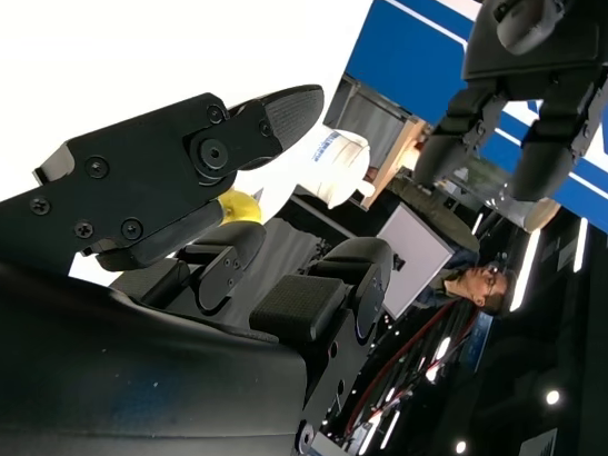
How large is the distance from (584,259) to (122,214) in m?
5.345

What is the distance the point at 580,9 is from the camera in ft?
0.812

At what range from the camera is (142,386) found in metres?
0.060

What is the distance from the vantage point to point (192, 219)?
0.291ft

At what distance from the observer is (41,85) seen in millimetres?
229

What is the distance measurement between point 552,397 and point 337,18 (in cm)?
419.3

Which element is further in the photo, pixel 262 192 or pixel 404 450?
pixel 404 450

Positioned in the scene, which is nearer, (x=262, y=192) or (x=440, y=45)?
(x=262, y=192)

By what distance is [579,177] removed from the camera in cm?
108.7

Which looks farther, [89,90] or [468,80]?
[468,80]

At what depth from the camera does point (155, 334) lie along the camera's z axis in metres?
0.064

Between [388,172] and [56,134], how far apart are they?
1257 millimetres

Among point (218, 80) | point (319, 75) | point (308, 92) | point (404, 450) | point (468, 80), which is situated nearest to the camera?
point (308, 92)

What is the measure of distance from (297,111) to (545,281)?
17.893 ft

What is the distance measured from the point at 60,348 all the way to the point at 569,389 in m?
4.442

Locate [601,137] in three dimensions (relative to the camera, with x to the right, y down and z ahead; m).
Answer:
(0.699, -0.213, 1.015)

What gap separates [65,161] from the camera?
0.074 metres

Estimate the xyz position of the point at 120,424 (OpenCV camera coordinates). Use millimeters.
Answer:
(-25, 26, 58)

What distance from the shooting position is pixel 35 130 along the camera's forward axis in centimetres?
24.3

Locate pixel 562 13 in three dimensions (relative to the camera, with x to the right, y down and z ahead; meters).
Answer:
(0.151, -0.125, 0.254)

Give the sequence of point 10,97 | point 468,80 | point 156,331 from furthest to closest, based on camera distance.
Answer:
point 468,80 > point 10,97 > point 156,331

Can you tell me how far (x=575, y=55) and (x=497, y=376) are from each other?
4901 millimetres

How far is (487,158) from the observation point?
3.920ft
